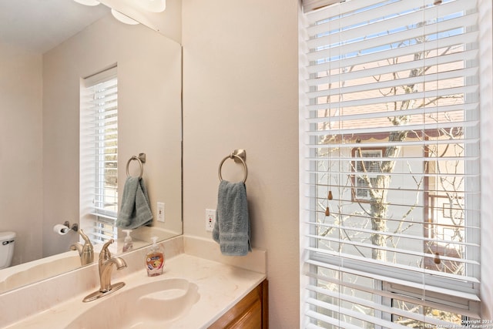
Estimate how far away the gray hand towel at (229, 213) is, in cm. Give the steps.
Opposite edges: (230, 182), (232, 256)
Physical span ≈ 32.3 cm
Span in pixels = √((232 − 230)² + (256 − 182)²) = 74 px
Focal length ≈ 240 px
Distance = focal length × physical span ÷ span in pixels = 240 × 32.3 ÷ 74 = 104.8 cm
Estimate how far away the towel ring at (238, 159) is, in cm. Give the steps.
Opposite edges: (243, 149), (243, 183)
Physical span ≈ 15.8 cm
Span in pixels = 183 − 149 = 34 px
Distance = focal length × physical span ÷ span in pixels = 240 × 15.8 ÷ 34 = 111.5 cm
